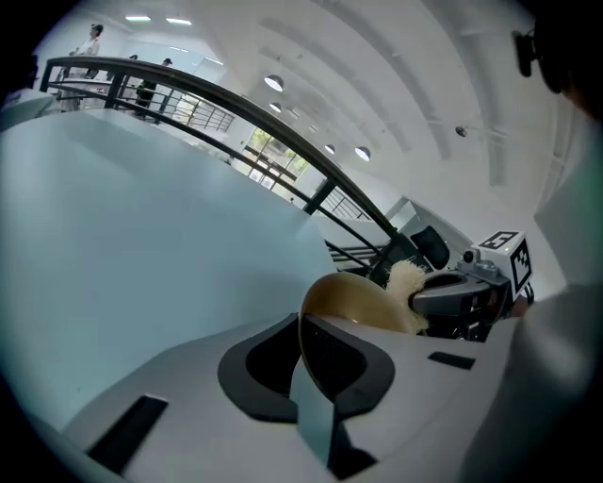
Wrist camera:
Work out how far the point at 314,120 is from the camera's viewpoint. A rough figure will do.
5.0 metres or so.
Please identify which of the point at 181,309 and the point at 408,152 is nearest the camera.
The point at 181,309 is closer to the camera.
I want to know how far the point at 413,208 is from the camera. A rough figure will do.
The depth is 4.1 metres.
